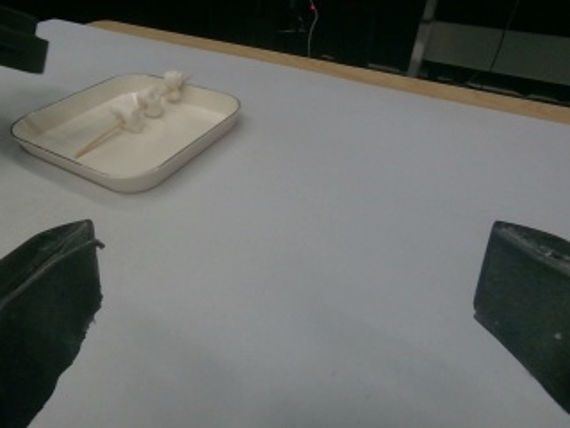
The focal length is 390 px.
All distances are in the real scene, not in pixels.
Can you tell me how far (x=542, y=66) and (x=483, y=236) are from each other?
155.2 centimetres

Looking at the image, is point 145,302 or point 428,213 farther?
point 428,213

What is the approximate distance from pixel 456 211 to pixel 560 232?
0.194 feet

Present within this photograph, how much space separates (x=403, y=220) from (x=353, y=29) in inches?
66.37

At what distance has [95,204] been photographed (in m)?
0.250

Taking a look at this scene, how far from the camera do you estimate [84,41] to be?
516 mm

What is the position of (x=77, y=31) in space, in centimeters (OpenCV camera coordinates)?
(-31.4, -27.7, 55.4)

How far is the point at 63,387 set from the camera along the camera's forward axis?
0.157 meters

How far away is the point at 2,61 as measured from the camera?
0.834ft

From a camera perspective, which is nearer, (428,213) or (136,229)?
(136,229)

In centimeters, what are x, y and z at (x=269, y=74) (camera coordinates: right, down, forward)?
(-1.8, -16.0, 44.3)

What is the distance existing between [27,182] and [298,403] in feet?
0.789

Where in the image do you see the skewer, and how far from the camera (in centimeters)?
(95,141), 30.6 centimeters

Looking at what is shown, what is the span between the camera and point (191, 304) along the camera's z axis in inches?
7.70

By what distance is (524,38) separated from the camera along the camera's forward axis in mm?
1448

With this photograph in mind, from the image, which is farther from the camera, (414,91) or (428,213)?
(414,91)

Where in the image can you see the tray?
(198, 131)

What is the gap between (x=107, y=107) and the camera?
35.8 centimetres

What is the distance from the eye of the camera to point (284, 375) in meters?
0.171
